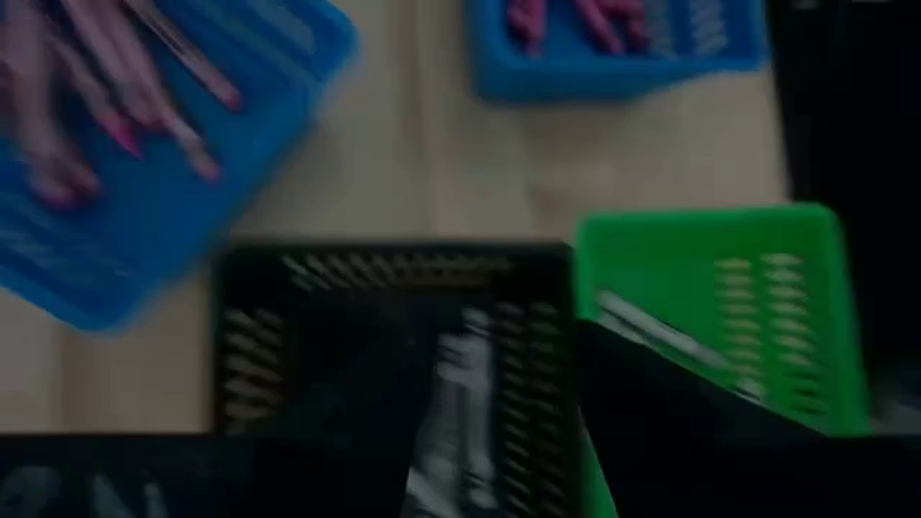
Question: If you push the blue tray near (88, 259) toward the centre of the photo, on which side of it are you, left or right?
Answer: left

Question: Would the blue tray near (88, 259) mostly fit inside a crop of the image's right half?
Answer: no

